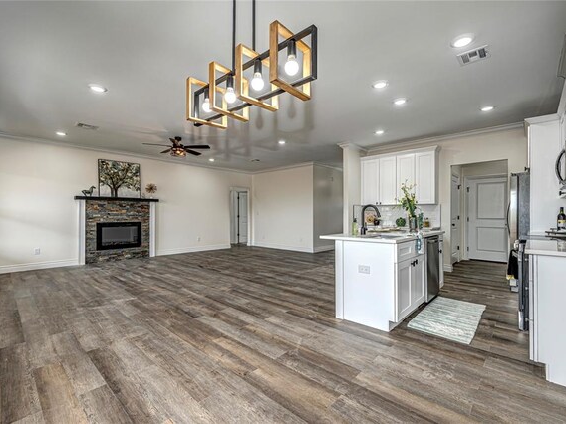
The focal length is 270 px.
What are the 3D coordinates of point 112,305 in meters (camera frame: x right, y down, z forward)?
(-2.19, 1.20, 3.46)

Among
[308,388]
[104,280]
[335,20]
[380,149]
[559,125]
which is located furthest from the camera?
[380,149]

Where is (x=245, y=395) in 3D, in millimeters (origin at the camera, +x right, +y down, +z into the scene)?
(-241, 1190, 1736)

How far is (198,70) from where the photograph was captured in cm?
294

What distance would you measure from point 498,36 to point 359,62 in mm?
1184

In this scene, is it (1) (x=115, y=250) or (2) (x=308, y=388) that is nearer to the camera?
(2) (x=308, y=388)

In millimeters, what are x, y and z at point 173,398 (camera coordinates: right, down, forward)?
(-697, 1195, 1719)

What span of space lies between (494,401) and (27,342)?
376cm

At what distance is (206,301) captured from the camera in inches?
142

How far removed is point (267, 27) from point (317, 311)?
297 cm

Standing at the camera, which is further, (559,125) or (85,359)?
(559,125)

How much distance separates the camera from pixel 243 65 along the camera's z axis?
1.86m

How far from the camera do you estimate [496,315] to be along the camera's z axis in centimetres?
308

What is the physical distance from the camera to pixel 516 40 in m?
2.38

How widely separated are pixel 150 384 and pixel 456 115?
5.16m

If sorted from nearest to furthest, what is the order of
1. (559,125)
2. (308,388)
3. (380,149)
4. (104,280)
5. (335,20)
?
1. (308,388)
2. (335,20)
3. (559,125)
4. (104,280)
5. (380,149)

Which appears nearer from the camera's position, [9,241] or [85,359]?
[85,359]

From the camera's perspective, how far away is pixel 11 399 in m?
1.72

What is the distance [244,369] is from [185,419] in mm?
558

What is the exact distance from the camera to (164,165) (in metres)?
7.66

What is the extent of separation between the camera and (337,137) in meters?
5.49

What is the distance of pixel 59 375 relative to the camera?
197 centimetres

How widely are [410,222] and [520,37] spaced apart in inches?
90.0
